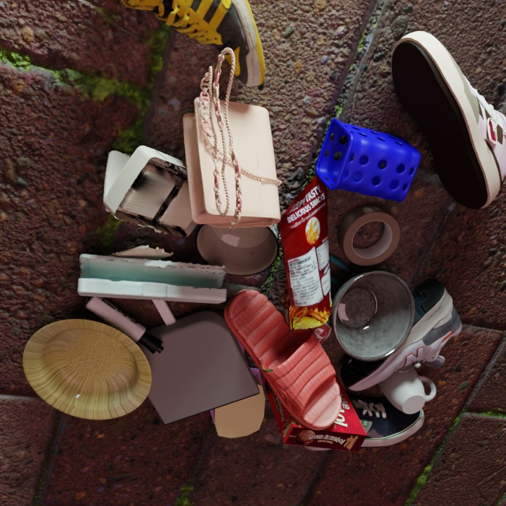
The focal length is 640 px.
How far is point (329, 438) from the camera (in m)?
1.047
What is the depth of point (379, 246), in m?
0.988
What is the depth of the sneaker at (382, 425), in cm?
116.7
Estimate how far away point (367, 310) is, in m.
1.005
